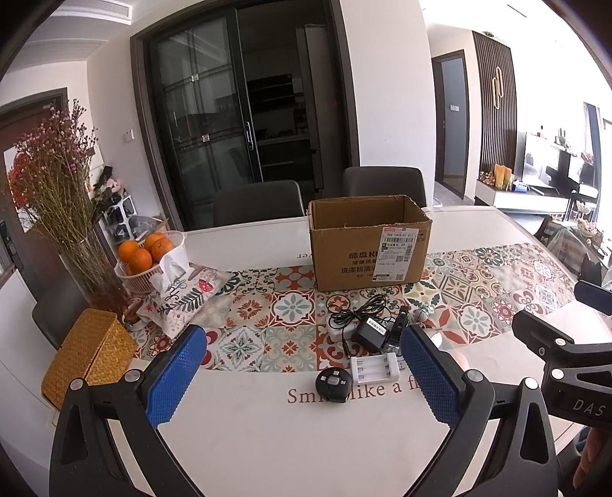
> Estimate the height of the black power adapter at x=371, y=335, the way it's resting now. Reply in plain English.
It stands 1.7 inches high.
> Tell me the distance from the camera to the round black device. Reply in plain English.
12.0 inches from the camera.
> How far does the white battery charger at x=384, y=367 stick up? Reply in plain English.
I'd say 0.7 inches.
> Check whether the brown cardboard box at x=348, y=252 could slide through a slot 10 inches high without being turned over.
Yep
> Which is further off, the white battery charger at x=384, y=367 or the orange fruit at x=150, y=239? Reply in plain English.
the orange fruit
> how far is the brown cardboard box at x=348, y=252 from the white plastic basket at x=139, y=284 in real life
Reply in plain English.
Just about 21.8 inches.
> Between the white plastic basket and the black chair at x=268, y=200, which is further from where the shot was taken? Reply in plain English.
I'd go with the black chair.
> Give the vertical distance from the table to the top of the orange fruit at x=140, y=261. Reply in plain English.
It reaches 4.8 inches.
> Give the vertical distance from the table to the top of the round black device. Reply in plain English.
Its top is 1.1 inches up.
